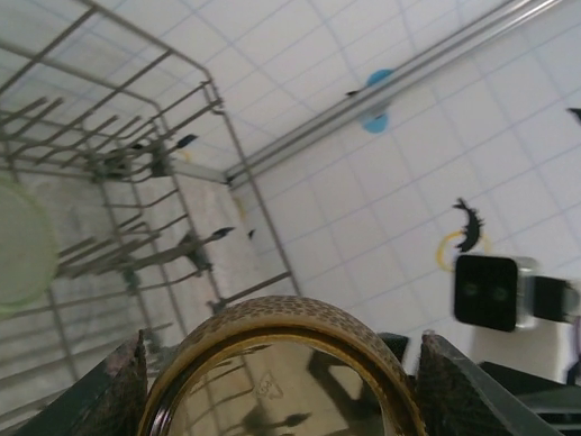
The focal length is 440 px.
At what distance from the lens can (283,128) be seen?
745mm

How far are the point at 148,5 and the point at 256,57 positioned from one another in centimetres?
16.8

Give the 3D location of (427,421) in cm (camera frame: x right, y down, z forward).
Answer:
(2.7, 4.0, 8.8)

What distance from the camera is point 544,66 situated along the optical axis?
0.65 meters

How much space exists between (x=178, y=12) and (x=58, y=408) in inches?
16.34

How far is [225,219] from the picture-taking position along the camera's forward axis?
0.70 metres

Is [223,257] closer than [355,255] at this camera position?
Yes

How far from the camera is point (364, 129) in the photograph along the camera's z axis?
754 millimetres

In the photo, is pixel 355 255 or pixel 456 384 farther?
pixel 355 255

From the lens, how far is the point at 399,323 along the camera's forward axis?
0.72 metres

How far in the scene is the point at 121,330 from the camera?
41.2 centimetres

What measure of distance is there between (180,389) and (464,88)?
2.355 ft

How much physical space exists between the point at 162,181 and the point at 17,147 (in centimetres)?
21.1

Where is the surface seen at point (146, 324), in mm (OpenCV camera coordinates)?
(-144, 106, 437)

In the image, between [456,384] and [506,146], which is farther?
[506,146]

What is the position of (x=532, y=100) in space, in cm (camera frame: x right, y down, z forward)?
(35.9, -17.5, 65.8)

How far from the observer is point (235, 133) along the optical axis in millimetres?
676

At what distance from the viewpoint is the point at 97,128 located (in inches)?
18.35

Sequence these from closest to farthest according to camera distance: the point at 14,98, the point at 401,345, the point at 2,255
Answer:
the point at 2,255
the point at 401,345
the point at 14,98

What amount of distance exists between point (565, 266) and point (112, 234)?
608 mm

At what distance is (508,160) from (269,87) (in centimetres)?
37.5

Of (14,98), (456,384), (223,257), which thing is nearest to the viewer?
(456,384)

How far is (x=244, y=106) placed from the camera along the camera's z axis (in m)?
0.62
